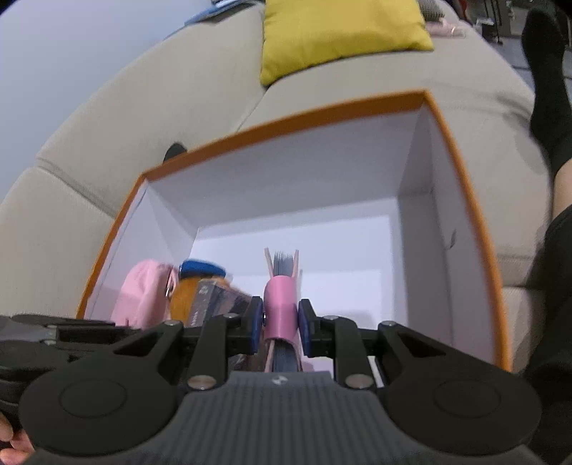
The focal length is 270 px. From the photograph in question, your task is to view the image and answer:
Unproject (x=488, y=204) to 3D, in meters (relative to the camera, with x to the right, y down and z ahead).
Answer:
(0.193, -0.041, 0.197)

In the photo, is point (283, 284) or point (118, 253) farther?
point (118, 253)

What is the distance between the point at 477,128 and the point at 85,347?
1.463ft

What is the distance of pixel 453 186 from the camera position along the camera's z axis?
5.17 inches

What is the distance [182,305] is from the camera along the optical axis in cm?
20.7

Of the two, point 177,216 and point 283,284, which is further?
point 177,216

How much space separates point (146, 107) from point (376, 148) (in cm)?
45.3

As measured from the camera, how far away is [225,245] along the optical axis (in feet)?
1.014

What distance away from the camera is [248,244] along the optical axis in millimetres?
294

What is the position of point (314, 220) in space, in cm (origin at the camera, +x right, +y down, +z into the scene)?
(2.7, -2.7, 26.7)

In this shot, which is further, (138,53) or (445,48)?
(138,53)

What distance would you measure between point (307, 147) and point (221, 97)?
0.458 metres

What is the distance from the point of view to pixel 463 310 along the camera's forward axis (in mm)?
131

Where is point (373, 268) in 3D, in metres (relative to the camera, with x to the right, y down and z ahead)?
(0.074, 0.019, 0.216)

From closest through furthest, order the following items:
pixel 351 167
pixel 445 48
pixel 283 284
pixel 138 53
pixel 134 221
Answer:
pixel 283 284, pixel 351 167, pixel 134 221, pixel 445 48, pixel 138 53

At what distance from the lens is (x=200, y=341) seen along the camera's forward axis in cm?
7.7

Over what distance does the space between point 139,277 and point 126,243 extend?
0.044 m

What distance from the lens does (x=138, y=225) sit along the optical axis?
25.6cm

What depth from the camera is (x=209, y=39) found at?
1.674 ft

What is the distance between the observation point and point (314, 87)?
0.464 m

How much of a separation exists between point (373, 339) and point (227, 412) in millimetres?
61

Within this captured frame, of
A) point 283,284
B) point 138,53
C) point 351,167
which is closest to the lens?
point 283,284

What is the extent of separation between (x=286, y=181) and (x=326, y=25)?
1.707ft
